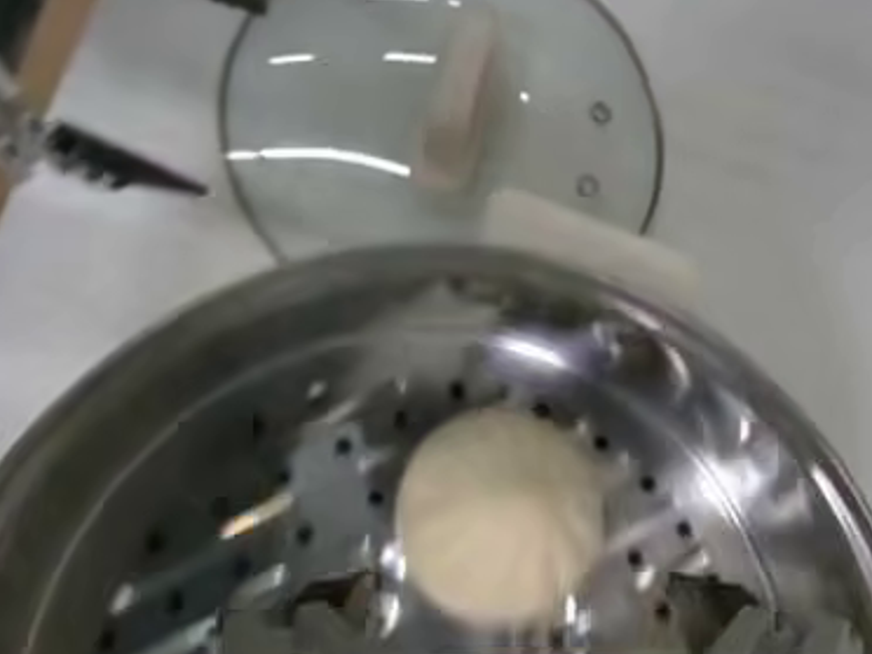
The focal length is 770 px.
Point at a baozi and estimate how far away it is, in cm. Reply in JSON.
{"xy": [500, 512], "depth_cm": 25.3}
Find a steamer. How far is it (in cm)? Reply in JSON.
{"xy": [101, 535], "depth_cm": 26.5}
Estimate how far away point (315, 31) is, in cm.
48.9
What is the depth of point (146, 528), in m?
0.27
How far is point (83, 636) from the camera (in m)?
0.26
